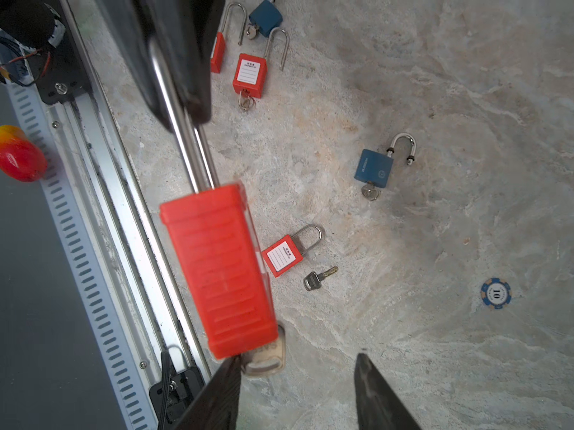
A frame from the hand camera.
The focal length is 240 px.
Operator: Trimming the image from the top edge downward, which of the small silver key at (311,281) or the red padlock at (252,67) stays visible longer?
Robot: the small silver key
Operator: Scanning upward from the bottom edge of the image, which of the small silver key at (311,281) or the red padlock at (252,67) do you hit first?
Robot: the small silver key
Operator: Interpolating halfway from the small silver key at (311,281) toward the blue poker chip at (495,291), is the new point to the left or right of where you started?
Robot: right
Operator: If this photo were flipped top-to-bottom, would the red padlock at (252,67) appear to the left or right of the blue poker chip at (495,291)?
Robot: left
